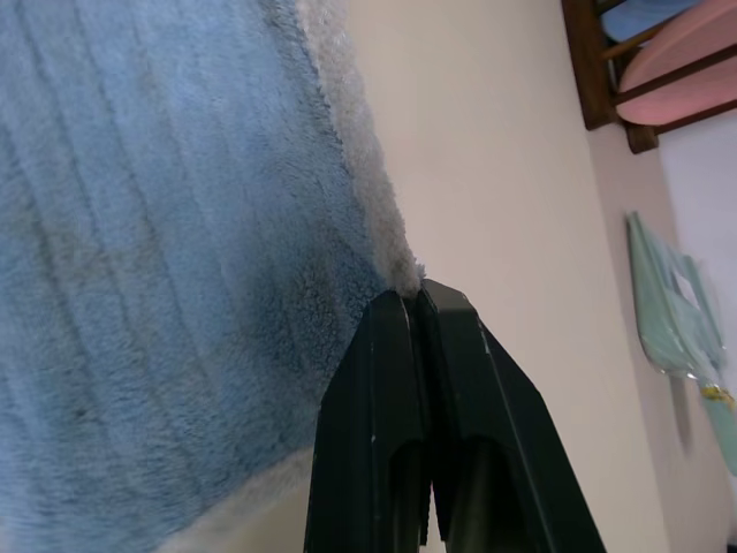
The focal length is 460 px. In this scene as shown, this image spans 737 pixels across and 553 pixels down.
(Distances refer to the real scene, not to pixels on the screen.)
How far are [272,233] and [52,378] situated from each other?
0.159 feet

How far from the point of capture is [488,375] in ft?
0.214

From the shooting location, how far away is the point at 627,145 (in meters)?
0.437

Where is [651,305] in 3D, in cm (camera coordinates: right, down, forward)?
(22.3, 2.3, 35.0)

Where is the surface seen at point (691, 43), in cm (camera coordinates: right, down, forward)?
(22.5, -16.1, 30.9)

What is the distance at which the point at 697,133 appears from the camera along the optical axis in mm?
448

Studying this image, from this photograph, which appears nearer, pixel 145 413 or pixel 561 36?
pixel 145 413

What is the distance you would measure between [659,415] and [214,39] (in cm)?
39.9

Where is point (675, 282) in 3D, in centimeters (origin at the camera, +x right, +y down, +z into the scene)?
(26.1, 0.5, 37.8)

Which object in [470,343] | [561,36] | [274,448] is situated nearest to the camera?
[470,343]

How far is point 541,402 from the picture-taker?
0.065m

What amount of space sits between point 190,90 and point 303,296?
0.050 meters

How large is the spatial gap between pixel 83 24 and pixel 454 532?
11.0 cm

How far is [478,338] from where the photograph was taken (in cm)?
7.1

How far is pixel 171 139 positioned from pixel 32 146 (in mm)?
24

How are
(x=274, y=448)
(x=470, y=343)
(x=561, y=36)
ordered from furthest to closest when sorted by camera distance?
(x=561, y=36) → (x=274, y=448) → (x=470, y=343)

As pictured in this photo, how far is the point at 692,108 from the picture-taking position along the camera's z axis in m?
0.397

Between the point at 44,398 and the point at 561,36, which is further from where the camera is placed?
the point at 561,36

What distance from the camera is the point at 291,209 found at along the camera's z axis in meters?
0.101

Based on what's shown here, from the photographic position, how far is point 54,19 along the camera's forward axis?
84 millimetres

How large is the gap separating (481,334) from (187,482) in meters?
0.061

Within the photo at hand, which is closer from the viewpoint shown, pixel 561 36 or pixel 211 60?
pixel 211 60

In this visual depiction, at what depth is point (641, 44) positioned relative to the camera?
13.08 inches
